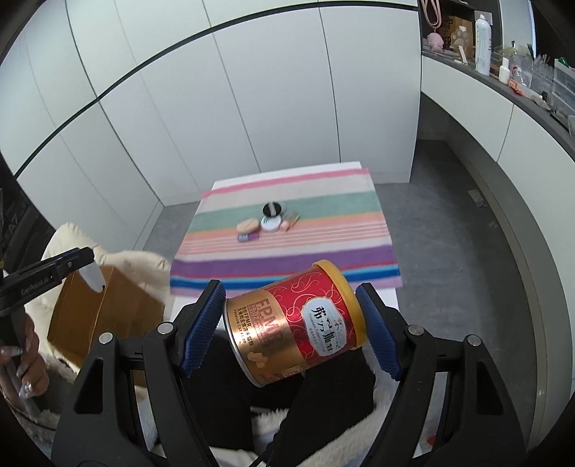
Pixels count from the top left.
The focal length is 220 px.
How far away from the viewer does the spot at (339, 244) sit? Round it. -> The z-distance from the camera to the spot at (339, 244) is 0.53 metres.
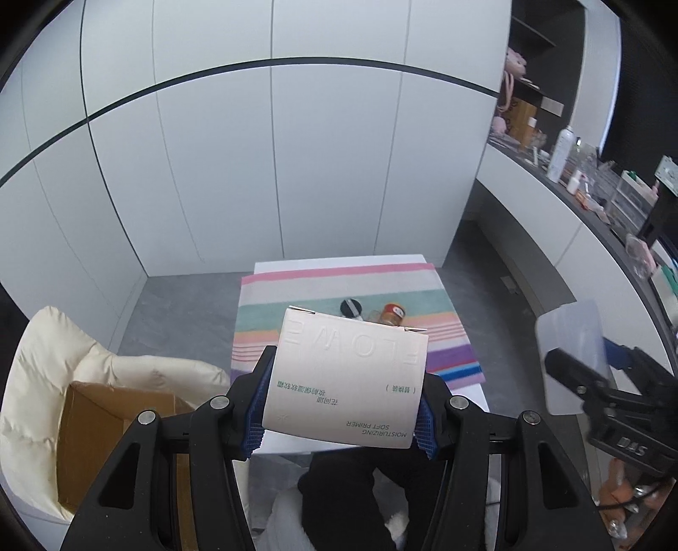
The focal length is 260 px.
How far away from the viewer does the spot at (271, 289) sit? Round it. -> The z-distance from the camera to the spot at (271, 289) is 0.70 metres.
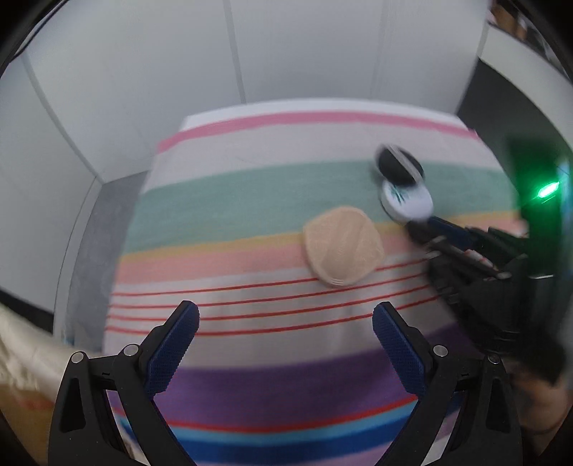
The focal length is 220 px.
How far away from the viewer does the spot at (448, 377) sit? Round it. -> The z-distance from the camera to the spot at (448, 377) is 0.05 metres.
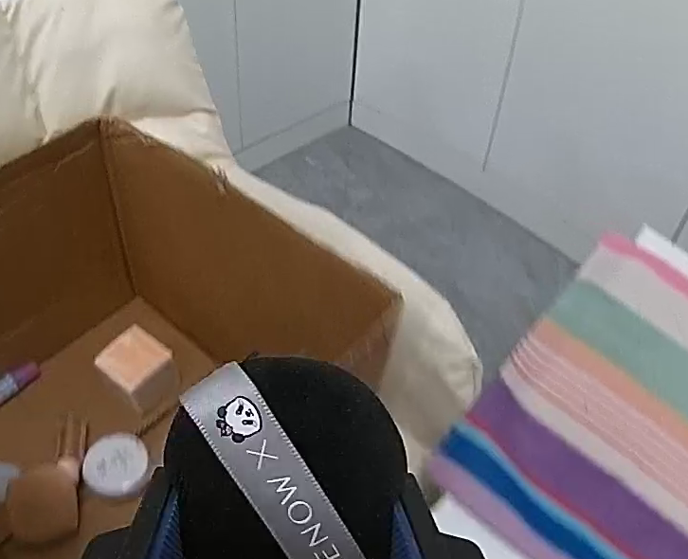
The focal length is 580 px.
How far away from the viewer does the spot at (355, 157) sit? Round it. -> The z-distance from the camera to the spot at (355, 157) is 1.48 metres.
